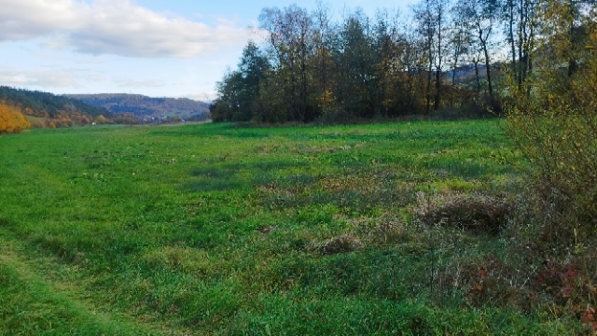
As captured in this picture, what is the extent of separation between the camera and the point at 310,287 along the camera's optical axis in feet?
18.4

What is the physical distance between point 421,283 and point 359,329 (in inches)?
51.0

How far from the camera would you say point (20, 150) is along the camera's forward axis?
2803cm

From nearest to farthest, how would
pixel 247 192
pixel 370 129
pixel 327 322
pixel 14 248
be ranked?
pixel 327 322, pixel 14 248, pixel 247 192, pixel 370 129

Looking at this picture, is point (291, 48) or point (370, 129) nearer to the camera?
point (370, 129)

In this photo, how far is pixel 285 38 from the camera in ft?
157

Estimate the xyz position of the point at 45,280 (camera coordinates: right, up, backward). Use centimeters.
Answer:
(-393, -174, -623)

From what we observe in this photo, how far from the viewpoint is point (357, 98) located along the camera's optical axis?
4600cm

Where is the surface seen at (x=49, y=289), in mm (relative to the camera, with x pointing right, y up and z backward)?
(-3576, -1751, -5773)

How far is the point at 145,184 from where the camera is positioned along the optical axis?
45.6 ft

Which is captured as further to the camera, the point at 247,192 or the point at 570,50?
the point at 247,192

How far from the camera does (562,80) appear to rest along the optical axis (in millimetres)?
6039

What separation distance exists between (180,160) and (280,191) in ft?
33.7

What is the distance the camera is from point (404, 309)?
4512 mm

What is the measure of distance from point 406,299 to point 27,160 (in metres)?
23.4

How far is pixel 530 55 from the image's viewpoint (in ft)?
21.4

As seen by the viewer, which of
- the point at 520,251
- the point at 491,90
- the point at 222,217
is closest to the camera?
the point at 520,251

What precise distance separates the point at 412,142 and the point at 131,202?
45.3 ft

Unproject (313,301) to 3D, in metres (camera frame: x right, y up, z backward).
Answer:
(0.20, -1.69, -5.11)

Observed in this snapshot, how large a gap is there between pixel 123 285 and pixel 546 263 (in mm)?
5919

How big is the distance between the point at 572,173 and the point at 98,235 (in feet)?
28.1

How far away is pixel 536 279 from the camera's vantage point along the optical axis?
4930 millimetres

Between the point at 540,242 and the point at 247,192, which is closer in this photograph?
the point at 540,242
